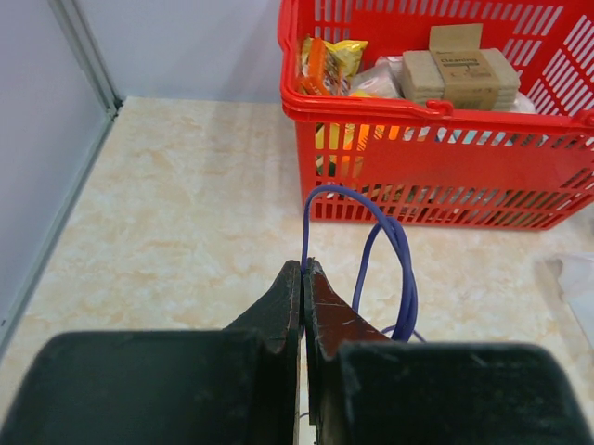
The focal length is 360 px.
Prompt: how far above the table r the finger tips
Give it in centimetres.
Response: 31.3

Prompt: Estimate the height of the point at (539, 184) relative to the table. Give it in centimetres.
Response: 12.5

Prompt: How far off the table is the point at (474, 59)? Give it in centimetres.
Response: 15.9

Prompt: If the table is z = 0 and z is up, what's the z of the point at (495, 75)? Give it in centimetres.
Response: 16.2

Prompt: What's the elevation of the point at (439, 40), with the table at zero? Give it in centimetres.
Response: 16.4

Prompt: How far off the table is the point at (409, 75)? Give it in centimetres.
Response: 14.8

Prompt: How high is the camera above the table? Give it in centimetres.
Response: 44.7

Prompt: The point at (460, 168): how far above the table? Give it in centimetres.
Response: 14.8

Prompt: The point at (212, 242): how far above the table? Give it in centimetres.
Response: 0.0

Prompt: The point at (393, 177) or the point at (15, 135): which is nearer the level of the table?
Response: point at (15, 135)

